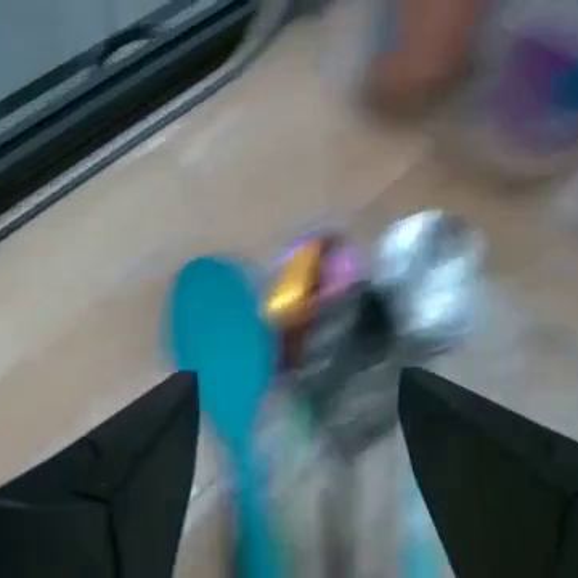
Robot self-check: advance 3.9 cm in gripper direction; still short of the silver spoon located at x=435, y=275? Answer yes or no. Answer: yes
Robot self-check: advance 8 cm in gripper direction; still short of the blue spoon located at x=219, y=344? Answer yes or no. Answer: no
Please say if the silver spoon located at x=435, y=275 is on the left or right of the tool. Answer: I'm going with right.
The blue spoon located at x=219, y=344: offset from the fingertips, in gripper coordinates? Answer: You'd move 2.0 cm to the left, 2.2 cm down and 6.6 cm forward.
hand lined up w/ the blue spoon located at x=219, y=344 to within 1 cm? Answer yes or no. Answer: no
